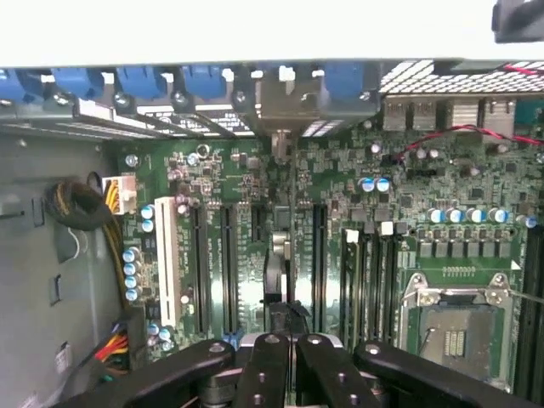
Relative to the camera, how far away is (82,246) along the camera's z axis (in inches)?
7.56

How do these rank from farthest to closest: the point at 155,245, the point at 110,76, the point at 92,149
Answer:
the point at 155,245, the point at 92,149, the point at 110,76

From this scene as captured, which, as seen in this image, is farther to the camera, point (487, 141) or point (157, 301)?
point (157, 301)

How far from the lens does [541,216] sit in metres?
0.220

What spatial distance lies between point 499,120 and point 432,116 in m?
0.035

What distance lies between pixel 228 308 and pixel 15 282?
0.412 ft

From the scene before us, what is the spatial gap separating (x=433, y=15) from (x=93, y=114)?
115mm

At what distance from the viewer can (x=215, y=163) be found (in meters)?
0.225

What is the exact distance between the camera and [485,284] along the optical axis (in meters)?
0.229

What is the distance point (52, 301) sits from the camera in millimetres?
175

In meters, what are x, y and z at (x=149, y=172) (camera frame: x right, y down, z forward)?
(-0.083, -0.024, 0.227)

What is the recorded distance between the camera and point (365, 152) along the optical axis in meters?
0.220

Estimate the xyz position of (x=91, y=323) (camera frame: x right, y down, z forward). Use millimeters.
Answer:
(-113, 72, 208)

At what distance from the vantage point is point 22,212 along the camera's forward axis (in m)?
0.154

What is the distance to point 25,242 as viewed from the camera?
0.511 feet

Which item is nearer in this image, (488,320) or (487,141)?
(487,141)

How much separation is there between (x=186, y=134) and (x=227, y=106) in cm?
9.7

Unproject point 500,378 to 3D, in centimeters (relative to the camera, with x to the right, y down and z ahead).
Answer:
(16.4, 12.2, 23.6)

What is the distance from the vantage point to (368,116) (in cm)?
11.6

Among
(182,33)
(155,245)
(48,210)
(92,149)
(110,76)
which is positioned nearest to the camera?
(182,33)

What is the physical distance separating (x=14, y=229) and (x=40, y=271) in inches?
1.09

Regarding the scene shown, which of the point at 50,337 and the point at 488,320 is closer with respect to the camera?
the point at 50,337
